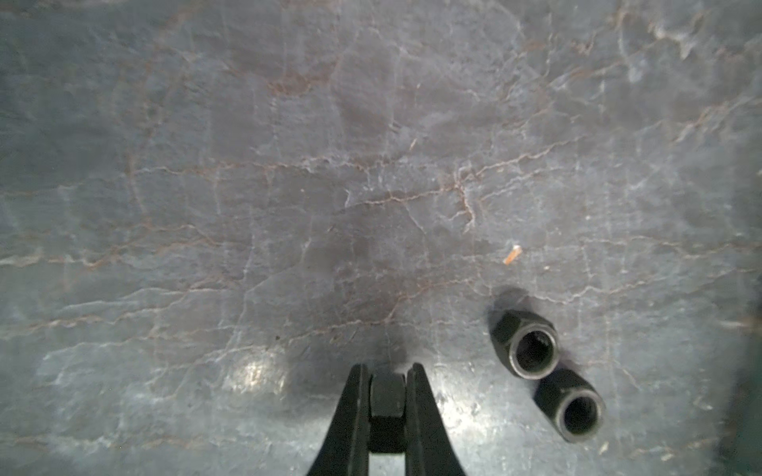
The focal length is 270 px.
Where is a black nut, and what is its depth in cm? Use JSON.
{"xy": [525, 338], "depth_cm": 10.4}
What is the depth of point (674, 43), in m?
0.109
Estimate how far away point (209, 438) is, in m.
0.098
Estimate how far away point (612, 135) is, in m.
0.109
